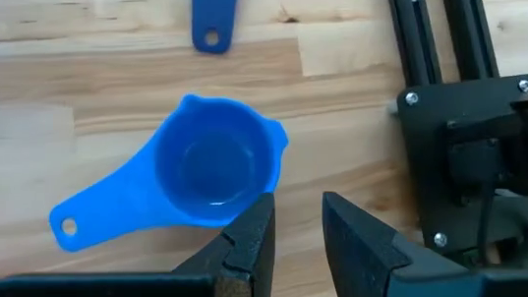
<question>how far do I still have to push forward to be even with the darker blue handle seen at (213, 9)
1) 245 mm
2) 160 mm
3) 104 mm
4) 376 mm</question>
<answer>2</answer>
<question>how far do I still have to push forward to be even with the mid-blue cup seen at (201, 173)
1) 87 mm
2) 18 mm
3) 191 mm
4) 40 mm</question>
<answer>1</answer>
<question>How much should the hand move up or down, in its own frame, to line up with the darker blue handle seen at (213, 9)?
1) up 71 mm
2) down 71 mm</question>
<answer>1</answer>
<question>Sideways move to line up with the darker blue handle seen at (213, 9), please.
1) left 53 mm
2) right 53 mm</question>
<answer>1</answer>
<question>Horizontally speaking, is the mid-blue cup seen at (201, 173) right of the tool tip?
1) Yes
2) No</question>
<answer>2</answer>
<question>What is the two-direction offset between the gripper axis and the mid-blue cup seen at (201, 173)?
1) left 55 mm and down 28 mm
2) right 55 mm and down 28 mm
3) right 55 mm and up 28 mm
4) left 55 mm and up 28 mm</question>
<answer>1</answer>
